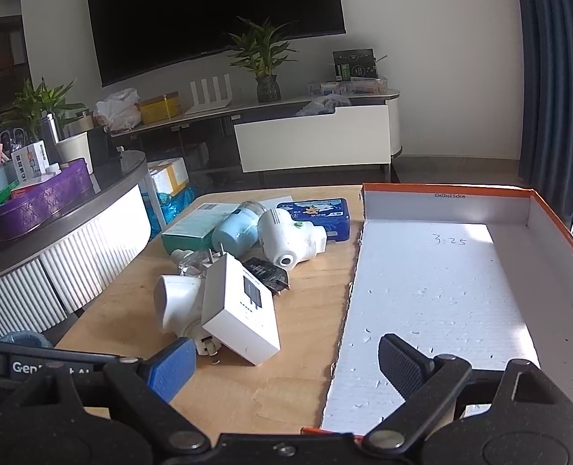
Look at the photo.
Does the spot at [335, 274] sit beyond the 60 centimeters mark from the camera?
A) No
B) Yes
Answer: A)
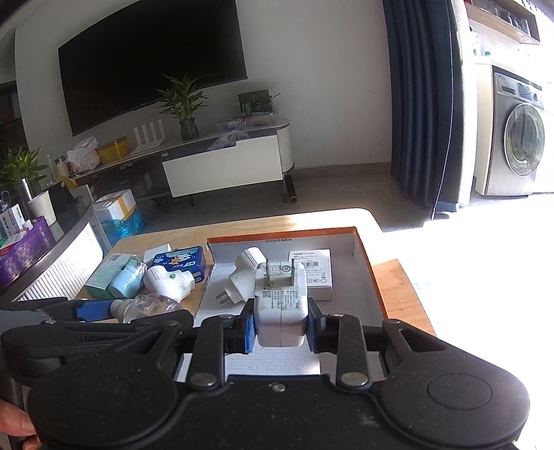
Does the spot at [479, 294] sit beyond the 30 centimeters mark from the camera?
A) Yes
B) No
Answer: A)
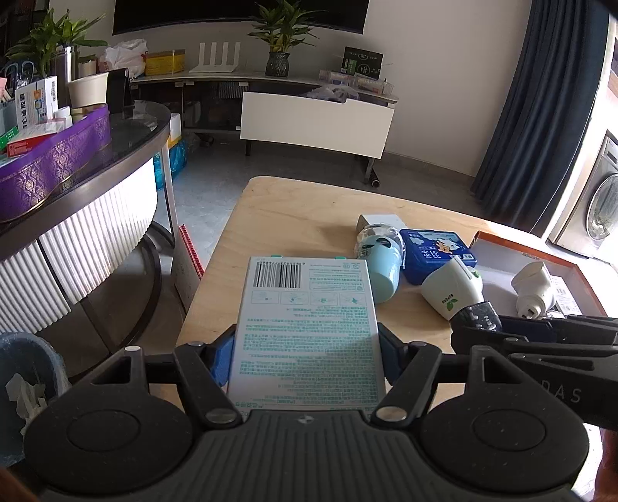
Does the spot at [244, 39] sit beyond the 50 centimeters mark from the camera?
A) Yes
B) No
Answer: A)
